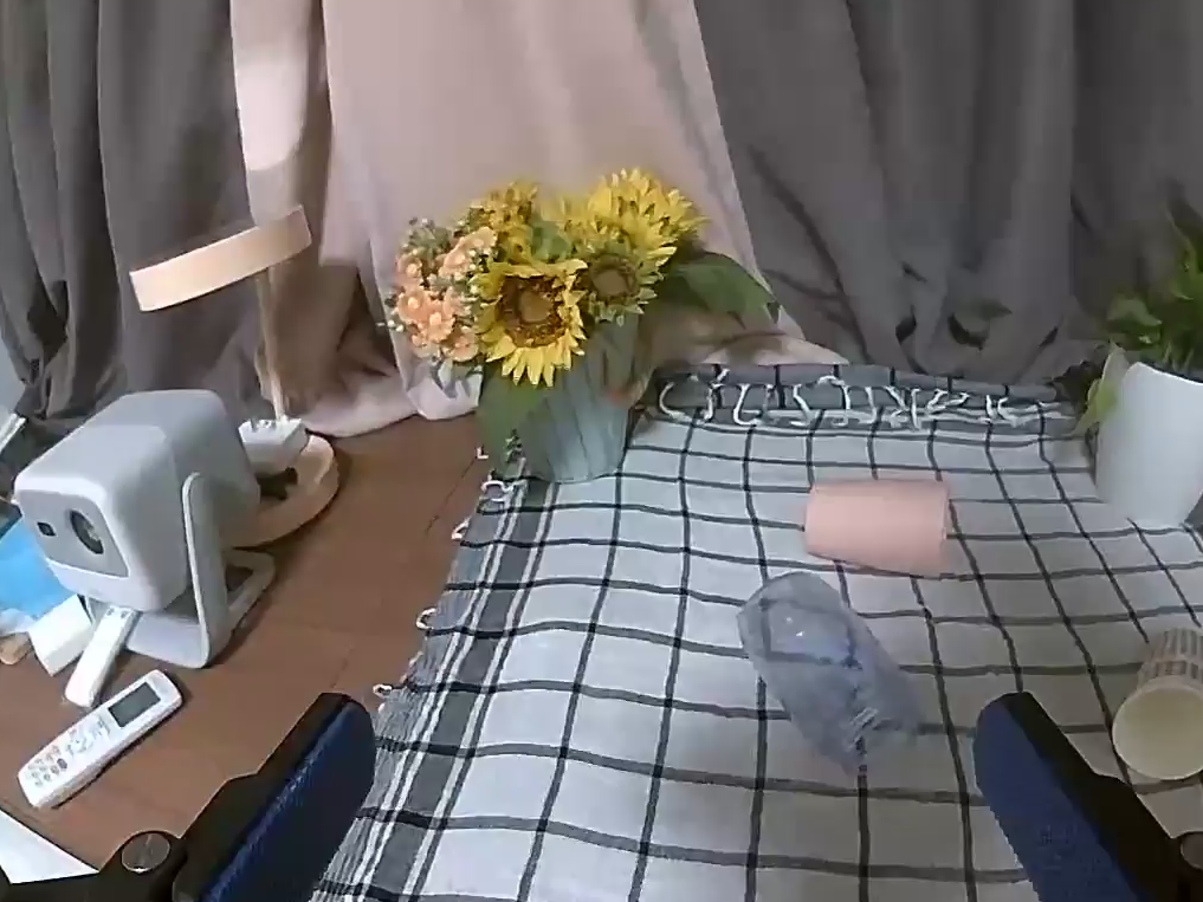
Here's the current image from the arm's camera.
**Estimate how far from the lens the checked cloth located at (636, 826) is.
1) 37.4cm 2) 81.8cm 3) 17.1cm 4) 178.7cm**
1

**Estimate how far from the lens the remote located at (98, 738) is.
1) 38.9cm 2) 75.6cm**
1

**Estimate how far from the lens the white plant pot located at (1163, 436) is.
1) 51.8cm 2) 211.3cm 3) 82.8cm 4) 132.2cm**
1

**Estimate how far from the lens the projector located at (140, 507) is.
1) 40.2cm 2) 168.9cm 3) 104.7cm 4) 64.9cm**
1

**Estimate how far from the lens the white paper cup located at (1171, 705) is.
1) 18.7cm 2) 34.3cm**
2

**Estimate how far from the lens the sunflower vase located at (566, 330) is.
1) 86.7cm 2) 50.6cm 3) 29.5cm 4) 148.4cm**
2

